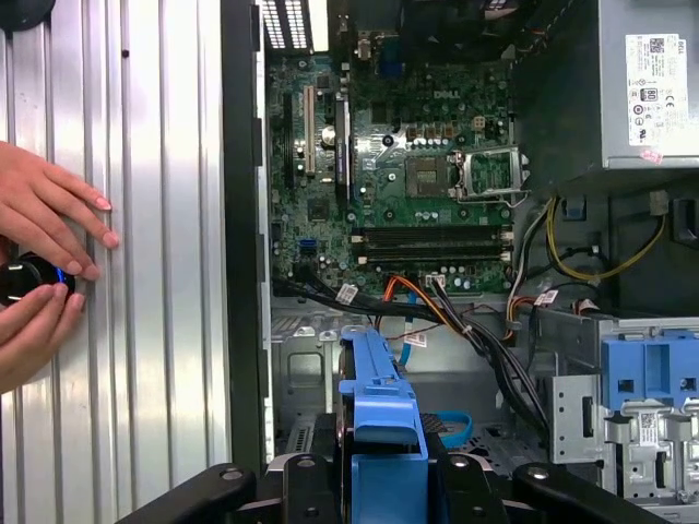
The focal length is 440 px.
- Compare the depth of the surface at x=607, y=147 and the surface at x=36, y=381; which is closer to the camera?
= surface at x=607, y=147
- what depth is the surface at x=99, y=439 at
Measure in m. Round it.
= 0.45
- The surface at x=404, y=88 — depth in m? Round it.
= 0.44
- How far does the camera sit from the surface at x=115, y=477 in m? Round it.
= 0.45
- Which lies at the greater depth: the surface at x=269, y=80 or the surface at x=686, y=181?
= surface at x=269, y=80
